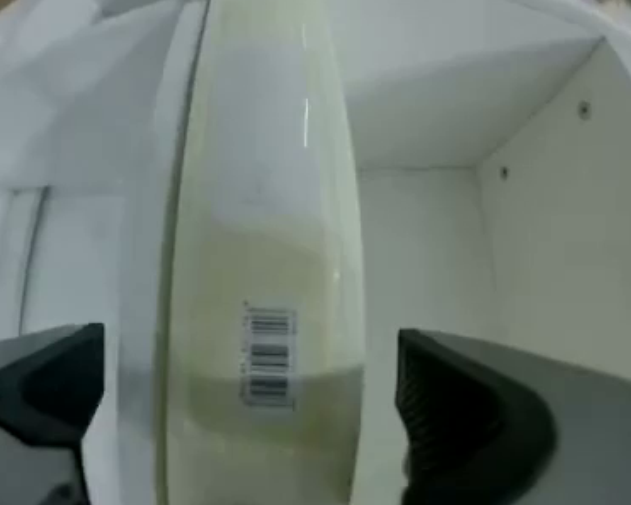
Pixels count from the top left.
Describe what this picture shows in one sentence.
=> A gripper's two dark fingertips are on either side of a long, pale yellowish item with a barcode label, inside a white compartment.
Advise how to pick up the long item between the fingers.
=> Grip it gently by its long sides
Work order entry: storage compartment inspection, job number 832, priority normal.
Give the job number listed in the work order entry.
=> 832
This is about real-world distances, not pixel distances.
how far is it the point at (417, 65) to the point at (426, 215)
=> 18.7 cm
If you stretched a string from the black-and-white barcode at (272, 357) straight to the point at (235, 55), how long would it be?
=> 10.7 cm
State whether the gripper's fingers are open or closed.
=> Open
